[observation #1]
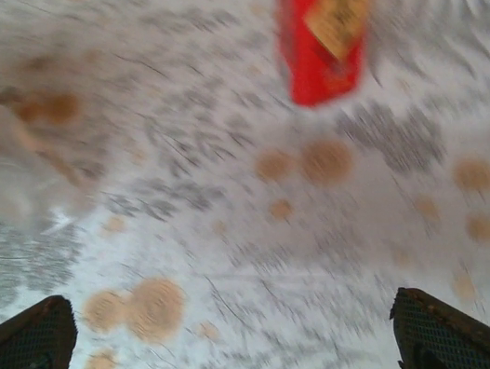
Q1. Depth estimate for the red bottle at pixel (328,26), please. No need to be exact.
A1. 0.23 m

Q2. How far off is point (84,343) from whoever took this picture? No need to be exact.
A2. 0.26 m

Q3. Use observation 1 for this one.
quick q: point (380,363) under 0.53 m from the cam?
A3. Yes

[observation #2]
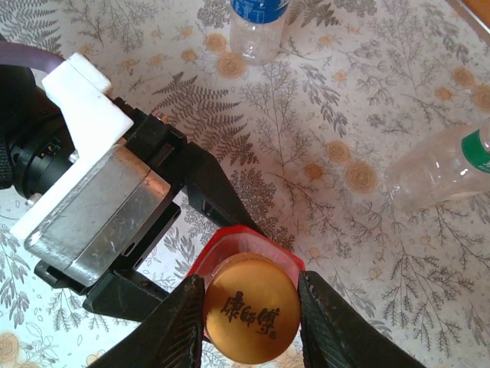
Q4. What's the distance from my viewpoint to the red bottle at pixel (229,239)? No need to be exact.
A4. 0.15 m

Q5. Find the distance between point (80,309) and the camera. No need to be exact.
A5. 0.30 m

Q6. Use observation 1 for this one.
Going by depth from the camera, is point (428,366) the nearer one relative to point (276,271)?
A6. Yes

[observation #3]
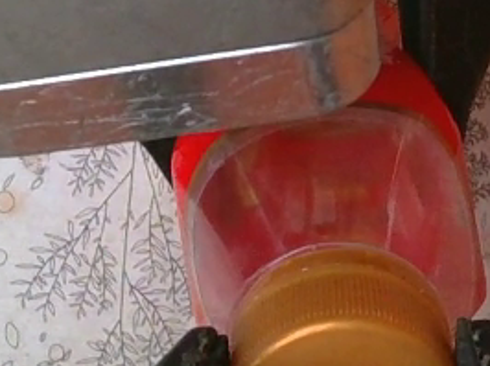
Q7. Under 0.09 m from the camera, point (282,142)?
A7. No

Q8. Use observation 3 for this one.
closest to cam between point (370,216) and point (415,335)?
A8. Point (415,335)

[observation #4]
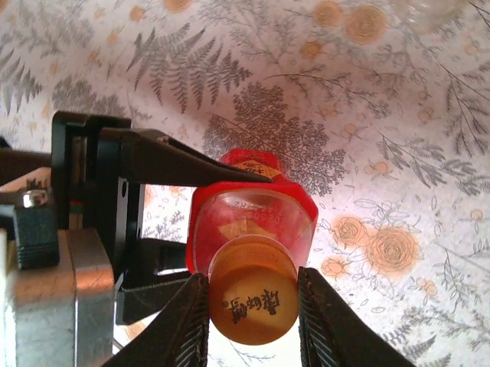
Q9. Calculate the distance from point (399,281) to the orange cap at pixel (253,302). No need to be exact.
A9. 0.23 m

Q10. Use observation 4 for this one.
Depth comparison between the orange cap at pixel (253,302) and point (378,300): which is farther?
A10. Point (378,300)

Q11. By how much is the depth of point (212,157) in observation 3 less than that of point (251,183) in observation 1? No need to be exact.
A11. 0.17 m

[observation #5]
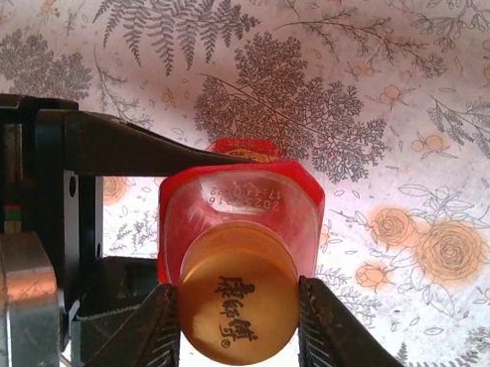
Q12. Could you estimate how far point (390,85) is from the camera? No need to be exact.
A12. 0.29 m

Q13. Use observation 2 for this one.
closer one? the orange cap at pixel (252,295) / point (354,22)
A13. The orange cap at pixel (252,295)

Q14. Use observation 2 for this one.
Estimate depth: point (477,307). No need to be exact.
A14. 0.31 m

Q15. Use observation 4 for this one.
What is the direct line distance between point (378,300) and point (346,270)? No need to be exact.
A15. 0.04 m

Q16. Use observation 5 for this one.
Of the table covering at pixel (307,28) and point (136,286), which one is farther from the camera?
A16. The table covering at pixel (307,28)

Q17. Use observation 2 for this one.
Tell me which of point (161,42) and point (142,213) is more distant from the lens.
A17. Point (161,42)

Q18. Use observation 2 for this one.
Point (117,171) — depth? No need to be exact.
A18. 0.10 m

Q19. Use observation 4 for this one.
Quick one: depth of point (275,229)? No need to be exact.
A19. 0.13 m

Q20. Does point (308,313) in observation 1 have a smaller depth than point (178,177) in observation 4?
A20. No

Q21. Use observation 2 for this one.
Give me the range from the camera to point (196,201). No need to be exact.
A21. 0.18 m

